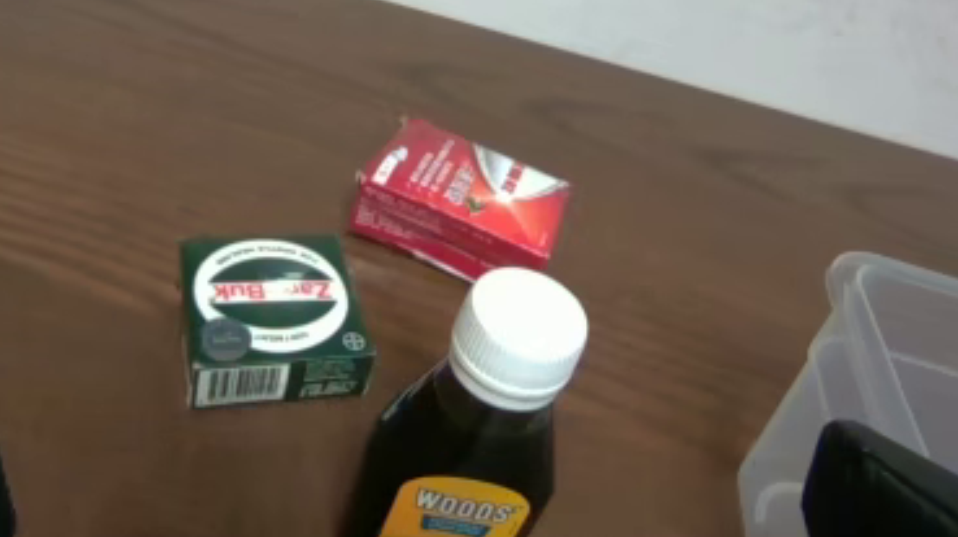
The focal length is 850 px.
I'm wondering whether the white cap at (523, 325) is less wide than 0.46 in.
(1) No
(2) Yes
1
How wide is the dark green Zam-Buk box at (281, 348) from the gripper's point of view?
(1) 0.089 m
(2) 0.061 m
2
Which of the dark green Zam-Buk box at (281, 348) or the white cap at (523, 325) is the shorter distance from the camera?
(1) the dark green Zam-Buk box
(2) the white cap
2
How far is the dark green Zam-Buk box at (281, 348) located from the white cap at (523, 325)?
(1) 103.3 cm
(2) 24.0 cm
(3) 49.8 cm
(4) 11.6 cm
4
